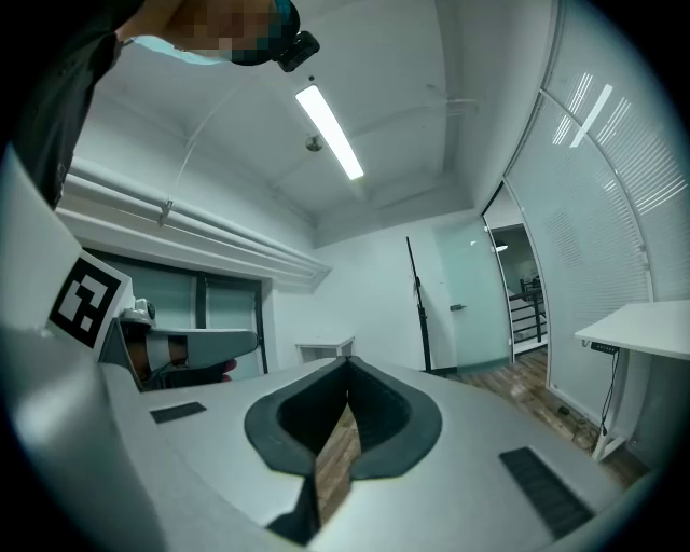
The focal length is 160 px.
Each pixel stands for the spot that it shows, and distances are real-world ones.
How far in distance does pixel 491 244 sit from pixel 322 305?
10.182 ft

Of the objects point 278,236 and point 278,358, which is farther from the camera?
point 278,236

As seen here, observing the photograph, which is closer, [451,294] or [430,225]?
[451,294]

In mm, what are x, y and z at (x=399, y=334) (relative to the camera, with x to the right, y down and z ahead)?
(844, 922, 2469)

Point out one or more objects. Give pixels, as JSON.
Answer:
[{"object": "dark post", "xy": [424, 334]}]

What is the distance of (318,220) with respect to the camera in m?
3.537

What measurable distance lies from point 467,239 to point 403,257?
3.528ft

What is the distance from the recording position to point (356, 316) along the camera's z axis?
2803 millimetres

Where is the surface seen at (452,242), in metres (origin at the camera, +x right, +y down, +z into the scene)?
(1.681, -0.564, 2.308)

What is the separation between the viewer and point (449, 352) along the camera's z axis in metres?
2.122

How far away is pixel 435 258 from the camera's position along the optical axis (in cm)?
240.3

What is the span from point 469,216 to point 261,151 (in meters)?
3.376

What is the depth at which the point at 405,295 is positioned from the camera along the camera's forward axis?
8.248 ft

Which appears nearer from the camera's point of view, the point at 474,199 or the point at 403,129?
the point at 403,129

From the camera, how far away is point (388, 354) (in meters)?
2.493

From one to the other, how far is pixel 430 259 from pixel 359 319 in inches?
61.23

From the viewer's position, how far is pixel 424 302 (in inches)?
93.95

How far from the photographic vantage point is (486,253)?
2.046 meters
